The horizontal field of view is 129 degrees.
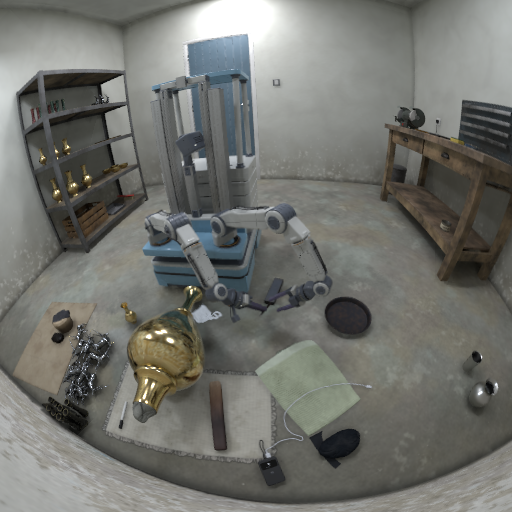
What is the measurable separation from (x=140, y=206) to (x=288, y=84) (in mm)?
2326

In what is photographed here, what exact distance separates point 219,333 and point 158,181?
289.1 centimetres

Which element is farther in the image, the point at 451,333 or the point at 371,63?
the point at 371,63

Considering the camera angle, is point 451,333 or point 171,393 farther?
point 451,333

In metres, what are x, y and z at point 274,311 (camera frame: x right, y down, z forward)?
(0.095, 0.284, 1.143)

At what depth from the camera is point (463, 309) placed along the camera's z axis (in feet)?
3.191

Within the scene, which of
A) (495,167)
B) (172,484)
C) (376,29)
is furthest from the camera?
(376,29)

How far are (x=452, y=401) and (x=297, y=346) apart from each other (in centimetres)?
80.8

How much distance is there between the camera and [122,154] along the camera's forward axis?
256.2 centimetres

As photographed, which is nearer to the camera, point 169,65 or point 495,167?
point 495,167

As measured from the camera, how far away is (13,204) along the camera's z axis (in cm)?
111.4

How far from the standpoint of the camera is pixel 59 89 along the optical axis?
124.6 cm

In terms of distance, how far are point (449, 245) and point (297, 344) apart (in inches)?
46.93

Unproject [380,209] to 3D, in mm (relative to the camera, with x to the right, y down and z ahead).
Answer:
(1294, -483, 2095)

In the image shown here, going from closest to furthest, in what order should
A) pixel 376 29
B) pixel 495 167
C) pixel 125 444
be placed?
pixel 125 444 → pixel 495 167 → pixel 376 29

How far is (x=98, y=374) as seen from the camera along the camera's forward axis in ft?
2.679

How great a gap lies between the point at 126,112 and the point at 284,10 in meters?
2.501

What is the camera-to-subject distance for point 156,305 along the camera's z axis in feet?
3.941

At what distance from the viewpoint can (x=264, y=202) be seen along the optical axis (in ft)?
7.506

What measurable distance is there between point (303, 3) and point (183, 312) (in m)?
3.378

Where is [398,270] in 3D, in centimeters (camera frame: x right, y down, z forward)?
(95.8, 9.7, 132.5)

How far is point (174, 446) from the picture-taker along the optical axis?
59.6 cm

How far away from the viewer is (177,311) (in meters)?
0.890
